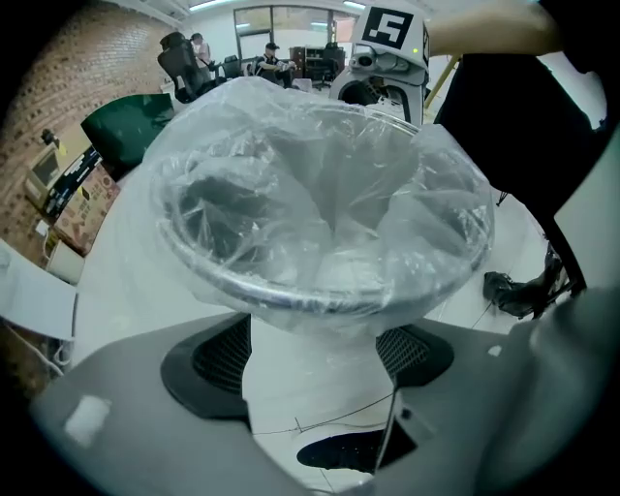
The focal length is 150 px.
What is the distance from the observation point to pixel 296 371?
24.0 centimetres

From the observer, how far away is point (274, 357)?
25.2 cm

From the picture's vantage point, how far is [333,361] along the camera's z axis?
0.820 ft

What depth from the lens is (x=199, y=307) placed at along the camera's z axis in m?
0.289

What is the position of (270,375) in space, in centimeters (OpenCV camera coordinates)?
(-8.6, 27.2, 23.4)

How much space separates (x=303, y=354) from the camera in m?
0.257

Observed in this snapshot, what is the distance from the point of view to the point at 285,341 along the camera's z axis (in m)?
0.268

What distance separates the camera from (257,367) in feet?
0.788

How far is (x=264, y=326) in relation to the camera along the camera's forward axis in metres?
0.282
